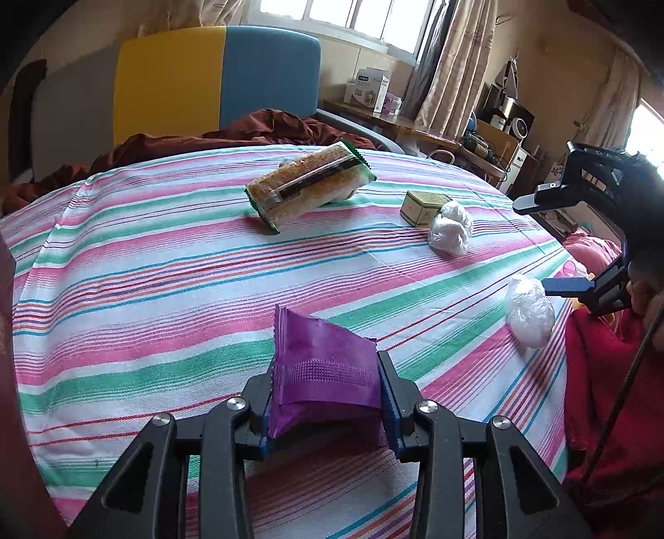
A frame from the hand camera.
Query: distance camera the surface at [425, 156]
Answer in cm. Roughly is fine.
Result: 94 centimetres.
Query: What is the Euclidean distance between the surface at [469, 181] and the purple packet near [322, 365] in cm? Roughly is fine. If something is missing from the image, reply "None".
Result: 61 centimetres.
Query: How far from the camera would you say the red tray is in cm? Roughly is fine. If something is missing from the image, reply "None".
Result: None
